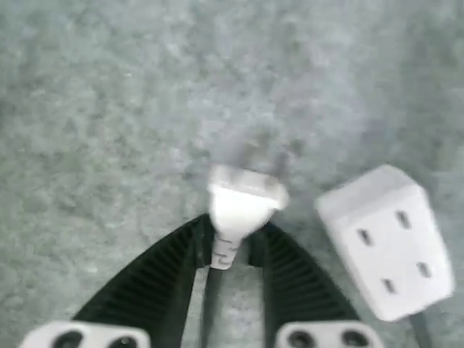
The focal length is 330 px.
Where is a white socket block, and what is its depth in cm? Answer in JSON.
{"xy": [388, 243], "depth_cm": 10.1}
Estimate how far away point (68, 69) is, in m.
0.098
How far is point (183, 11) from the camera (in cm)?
9.2
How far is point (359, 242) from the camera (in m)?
0.101
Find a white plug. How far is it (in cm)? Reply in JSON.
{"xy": [243, 199], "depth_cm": 10.3}
